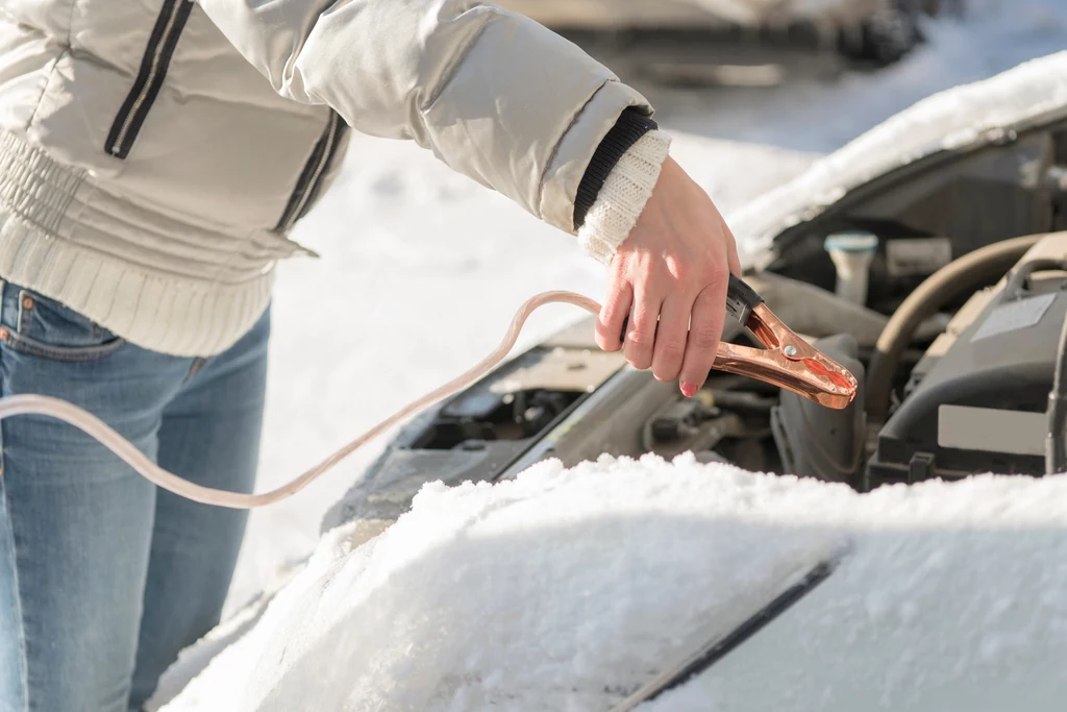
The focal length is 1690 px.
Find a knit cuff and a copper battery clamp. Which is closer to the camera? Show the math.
Knit cuff: at (623, 196), depth ≈ 96.9 cm
Copper battery clamp: at (780, 353), depth ≈ 110.7 cm
Comparison: 96.9 < 110.7
Answer: knit cuff
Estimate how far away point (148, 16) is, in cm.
109.5
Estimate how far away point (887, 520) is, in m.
0.92
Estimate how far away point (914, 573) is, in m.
0.89
